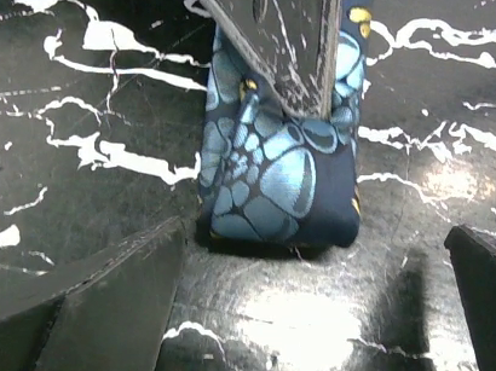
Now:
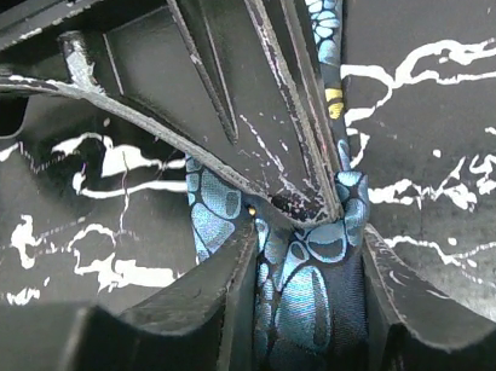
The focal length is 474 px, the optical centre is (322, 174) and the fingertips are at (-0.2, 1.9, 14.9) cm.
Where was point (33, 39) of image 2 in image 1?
out of view
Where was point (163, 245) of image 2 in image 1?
[159, 137]
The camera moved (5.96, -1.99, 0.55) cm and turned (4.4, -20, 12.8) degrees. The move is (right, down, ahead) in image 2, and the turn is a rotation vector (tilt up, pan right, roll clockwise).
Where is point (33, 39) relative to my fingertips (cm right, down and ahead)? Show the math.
Match in image 1: out of view, so can't triangulate
Depth by eye ≈ 13.4 cm
Right of the camera ≈ -8.3 cm
Down from the camera ≈ -3.9 cm
Offset = (right, down, depth) − fingertips = (-8.3, -3.9, 13.4) − (-0.2, 1.9, 14.9) = (-8.1, -5.8, -1.5) cm
Between the fingers? no
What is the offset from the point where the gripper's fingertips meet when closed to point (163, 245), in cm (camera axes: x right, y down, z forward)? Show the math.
Match in image 1: (159, 137)
Lens distortion: small
Without the rotation = (159, 137) rotated by (-4.4, 20, -12.8) degrees = (329, 192)
Disparity in x = 329 − 163 = 166 px
Pixels from centre = 329 − 322 = 7 px
Depth = (focal length × move right − pixels from centre × move ahead) ÷ disparity = (474 × 5.96 − 7 × 0.55) ÷ 166 = (2825.04 − 3.85) ÷ 166 = 2821.19 ÷ 166 = 17.0 cm
Right of the camera = (x − centre x) × depth ÷ focal length = (163 − 322) × 17.0 ÷ 474 = -5.7 cm
Down from the camera = (y − centre y) × depth ÷ focal length = (245 − 174) × 17.0 ÷ 474 = 2.5 cm
Offset = (right, down, depth) − fingertips = (-5.7, 2.5, 17.0) − (-0.2, 1.9, 14.9) = (-5.5, 0.6, 2.1) cm
Between the fingers? no
